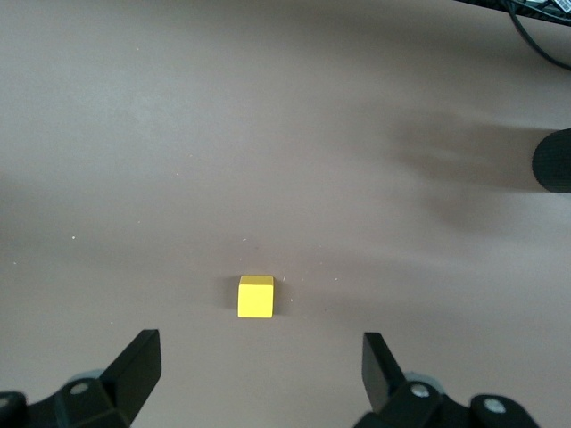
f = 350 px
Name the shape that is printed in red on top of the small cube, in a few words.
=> No red shape; it's plain yellow.
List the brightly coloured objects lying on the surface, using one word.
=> Block
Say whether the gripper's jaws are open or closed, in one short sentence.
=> The gripper's jaws are open.
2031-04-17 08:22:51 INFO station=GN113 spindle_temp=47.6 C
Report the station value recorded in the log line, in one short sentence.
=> The station recorded in the log line is GN113.
Tell me how far it is between the yellow block at <255, 297> and the point at <282, 273>.
=> Looks like 6.8 centimetres.
